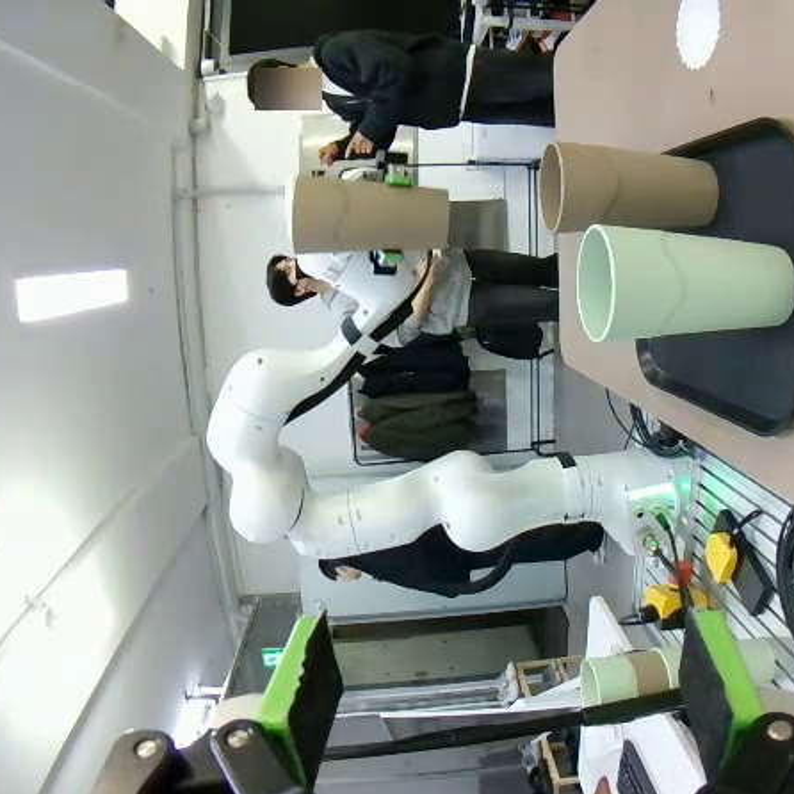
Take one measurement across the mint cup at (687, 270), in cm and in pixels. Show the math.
True span ≈ 7.1 cm
Edges: (687, 235), (687, 332)
Span in the image = 332 - 235 = 97 px
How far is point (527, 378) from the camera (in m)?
4.634
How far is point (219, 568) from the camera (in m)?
4.739
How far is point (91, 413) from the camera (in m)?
2.916
